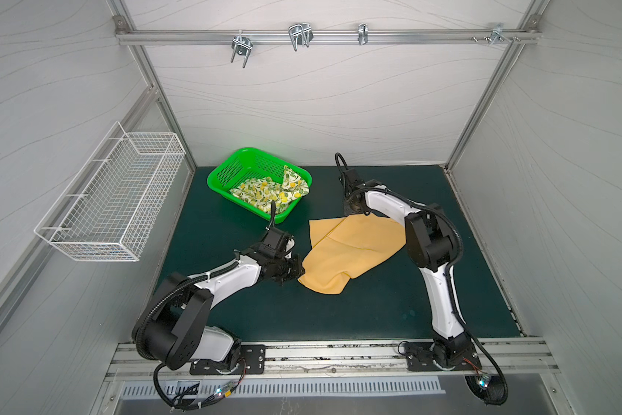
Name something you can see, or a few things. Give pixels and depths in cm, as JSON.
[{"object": "metal bolt bracket", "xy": [497, 33], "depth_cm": 78.6}, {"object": "left rear frame post", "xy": [149, 73], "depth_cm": 90.2}, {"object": "aluminium top crossbar", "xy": [468, 36], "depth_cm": 81.9}, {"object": "aluminium corner frame post", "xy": [508, 60], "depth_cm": 89.0}]
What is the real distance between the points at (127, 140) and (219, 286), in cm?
56.0
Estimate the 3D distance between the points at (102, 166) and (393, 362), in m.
0.935
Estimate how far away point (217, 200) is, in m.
1.025
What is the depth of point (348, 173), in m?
0.873
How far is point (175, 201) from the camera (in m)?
1.156
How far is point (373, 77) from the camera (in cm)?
94.8
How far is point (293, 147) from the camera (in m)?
1.201
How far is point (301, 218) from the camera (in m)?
1.062
